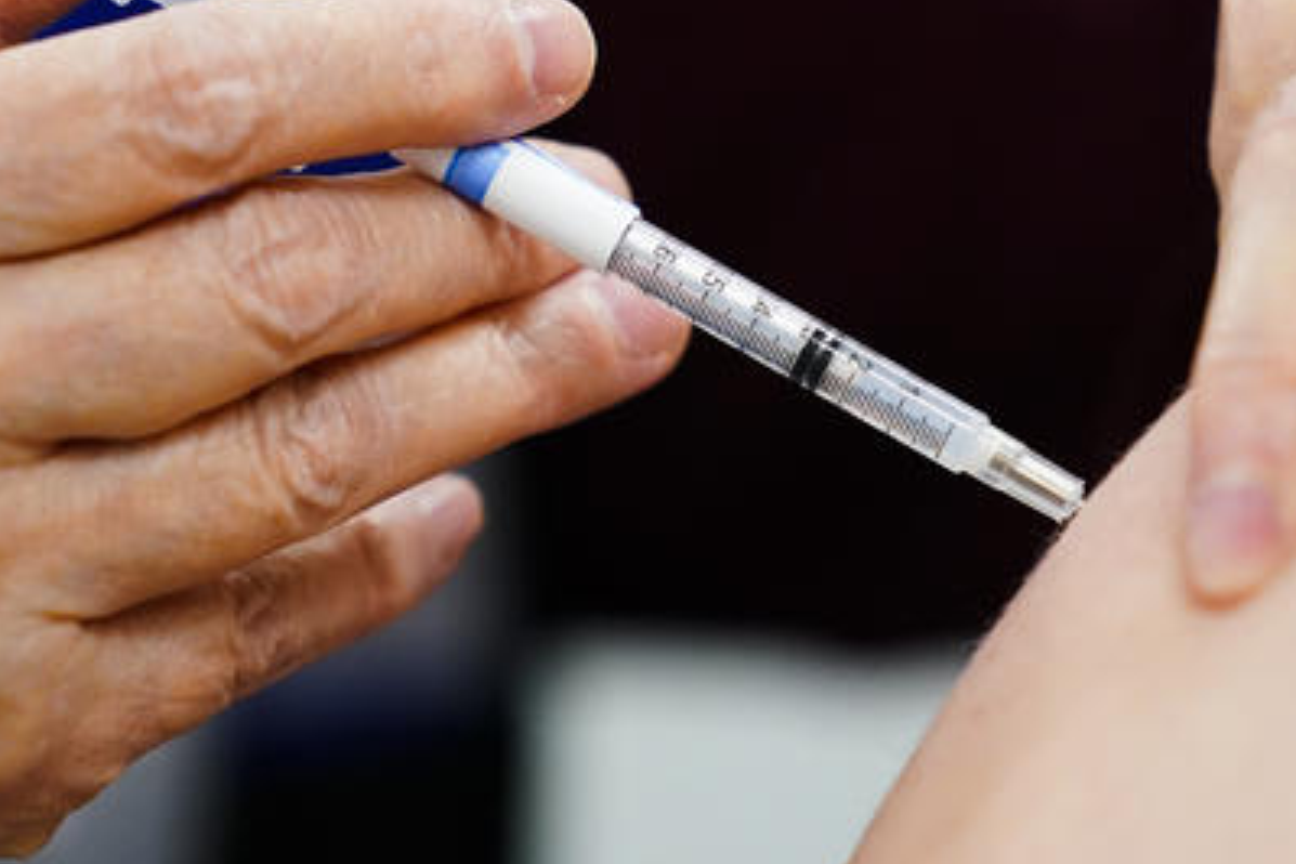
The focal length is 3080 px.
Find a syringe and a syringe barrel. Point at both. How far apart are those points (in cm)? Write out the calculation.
Syringe: pixel (690, 287), depth ≈ 33.0 cm
Syringe barrel: pixel (803, 349), depth ≈ 33.8 cm
Gap in the image plane ≈ 1.4 cm
Depth gap = 33.8 − 33.0 = 0.8 cm
Total distance = √(gap in the image plane² + depth gap²) = √(1.4² + 0.8²) = 1.6 cm
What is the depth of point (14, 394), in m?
0.309
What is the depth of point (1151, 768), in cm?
26.5
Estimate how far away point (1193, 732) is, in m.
0.264
